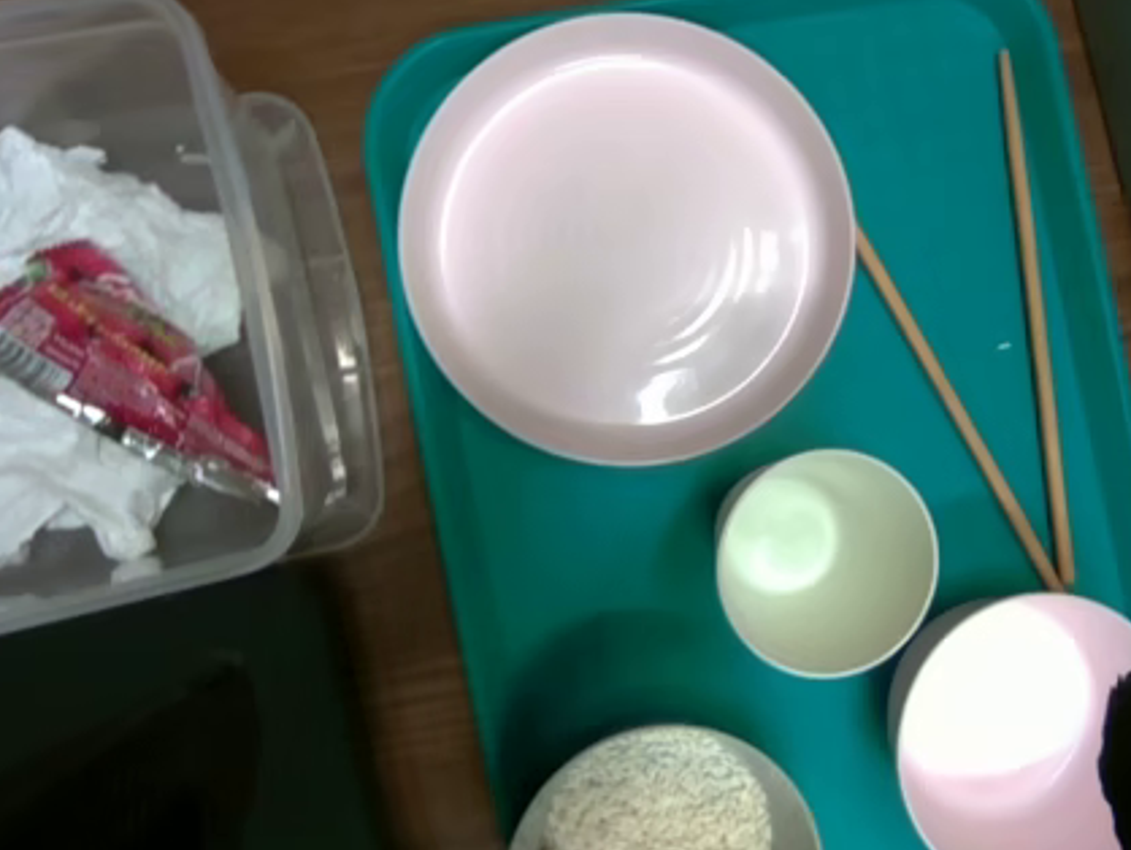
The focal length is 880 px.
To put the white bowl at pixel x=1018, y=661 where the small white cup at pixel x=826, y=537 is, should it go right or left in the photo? left
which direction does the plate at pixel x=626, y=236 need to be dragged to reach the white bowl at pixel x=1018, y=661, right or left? right
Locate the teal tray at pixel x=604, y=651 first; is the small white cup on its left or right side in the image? right
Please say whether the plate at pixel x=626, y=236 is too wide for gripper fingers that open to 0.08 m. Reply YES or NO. YES
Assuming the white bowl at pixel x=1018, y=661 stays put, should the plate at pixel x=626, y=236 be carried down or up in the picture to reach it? down
